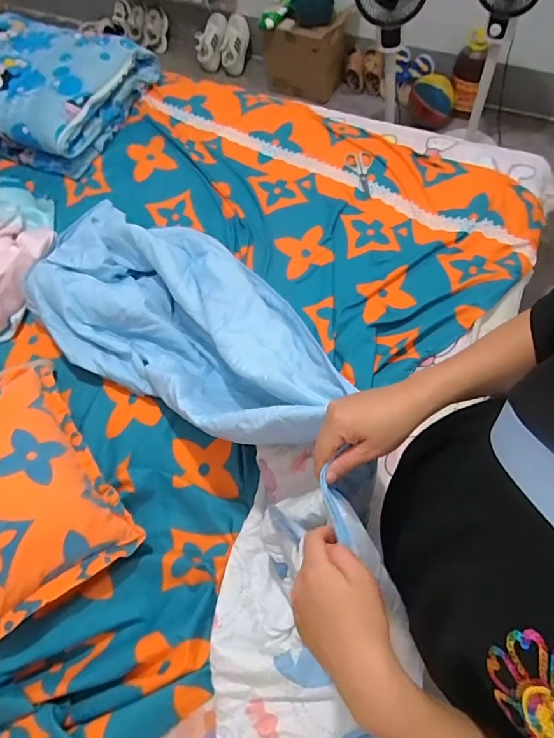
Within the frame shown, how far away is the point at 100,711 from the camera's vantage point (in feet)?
2.589

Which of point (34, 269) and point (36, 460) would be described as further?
point (34, 269)

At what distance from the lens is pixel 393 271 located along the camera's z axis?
108.1 cm

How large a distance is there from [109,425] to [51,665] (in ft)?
1.432

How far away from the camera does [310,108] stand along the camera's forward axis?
1.321 meters

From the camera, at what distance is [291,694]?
0.717 m

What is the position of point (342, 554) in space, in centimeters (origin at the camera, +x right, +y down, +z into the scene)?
(5.8, 15.8, 38.2)

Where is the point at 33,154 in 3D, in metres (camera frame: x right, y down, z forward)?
(-0.697, -0.628, 1.367)

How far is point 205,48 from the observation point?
232.0 centimetres

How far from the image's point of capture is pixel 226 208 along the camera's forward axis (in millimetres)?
1199

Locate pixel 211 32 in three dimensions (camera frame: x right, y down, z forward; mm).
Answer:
(-328, -1723, 2252)

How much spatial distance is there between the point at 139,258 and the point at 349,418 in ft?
2.840

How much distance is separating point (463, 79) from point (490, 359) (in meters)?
2.081

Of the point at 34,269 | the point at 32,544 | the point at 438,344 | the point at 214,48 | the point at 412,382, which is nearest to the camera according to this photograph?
the point at 412,382

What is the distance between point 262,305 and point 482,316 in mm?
495

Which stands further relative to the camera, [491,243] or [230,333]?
[491,243]

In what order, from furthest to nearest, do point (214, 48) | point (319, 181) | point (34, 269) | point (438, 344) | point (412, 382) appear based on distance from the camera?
1. point (214, 48)
2. point (319, 181)
3. point (34, 269)
4. point (438, 344)
5. point (412, 382)

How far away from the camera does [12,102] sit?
1299 mm

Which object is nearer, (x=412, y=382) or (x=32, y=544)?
(x=412, y=382)

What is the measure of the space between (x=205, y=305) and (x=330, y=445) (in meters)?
0.624

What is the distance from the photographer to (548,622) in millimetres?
278

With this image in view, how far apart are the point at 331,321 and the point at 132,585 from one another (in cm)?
65.7

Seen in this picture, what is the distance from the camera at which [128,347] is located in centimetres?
103.4
